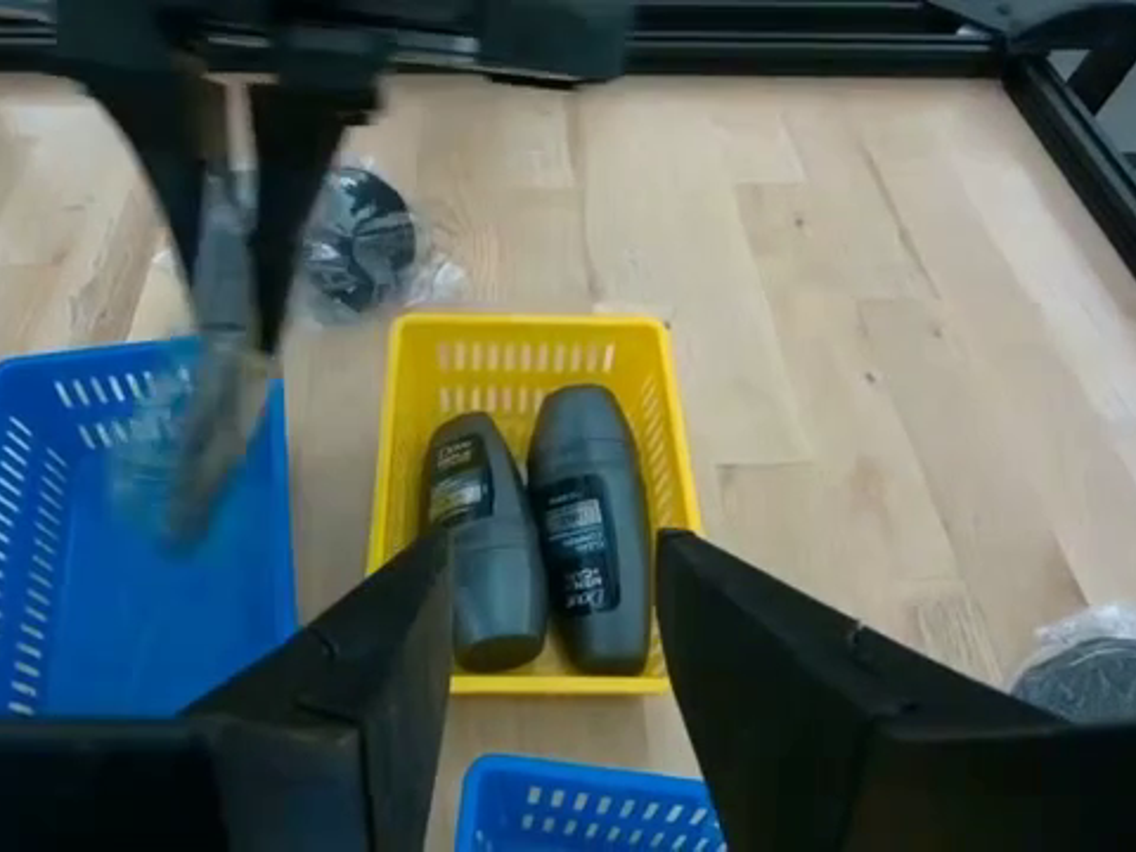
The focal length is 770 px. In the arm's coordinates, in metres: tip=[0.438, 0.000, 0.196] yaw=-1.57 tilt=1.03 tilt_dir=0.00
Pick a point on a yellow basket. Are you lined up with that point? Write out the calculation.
Yellow basket: at (476, 363)
Going straight down, the gripper lands at: (517, 810)
Error right in the image ≈ -0.012 m
Error up in the image ≈ 0.173 m
Image right, in the arm's axes = (cos(yaw), sin(yaw)) = (cos(-1.57), sin(-1.57)) = (0.001, -1.000)
Image up, in the arm's axes = (-sin(yaw), cos(yaw)) = (1.000, 0.001)
Move = error right · image right + error up · image up = -0.012 · (0.001, -1.000) + 0.173 · (1.000, 0.001) = (0.173, 0.012) m
Target = tip + move = (0.438, 0.000) + (0.173, 0.012) = (0.611, 0.012) m
Length of the move = √(0.173² + 0.012²) = 0.173 m
Lined up (within 0.02 m)? 0.173 ≥ 0.02, so no
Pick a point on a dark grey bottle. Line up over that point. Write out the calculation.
Dark grey bottle: at (581, 462)
Going straight down, the gripper lands at: (517, 810)
Error right in the image ≈ 0.028 m
Error up in the image ≈ 0.120 m
Image right, in the arm's axes = (cos(yaw), sin(yaw)) = (cos(-1.57), sin(-1.57)) = (0.001, -1.000)
Image up, in the arm's axes = (-sin(yaw), cos(yaw)) = (1.000, 0.001)
Move = error right · image right + error up · image up = 0.028 · (0.001, -1.000) + 0.120 · (1.000, 0.001) = (0.120, -0.028) m
Target = tip + move = (0.438, 0.000) + (0.120, -0.028) = (0.558, -0.028) m
Length of the move = √(0.120² + (-0.028)²) = 0.123 m
Lined up before the move (within 0.02 m)? 0.123 ≥ 0.02, so no
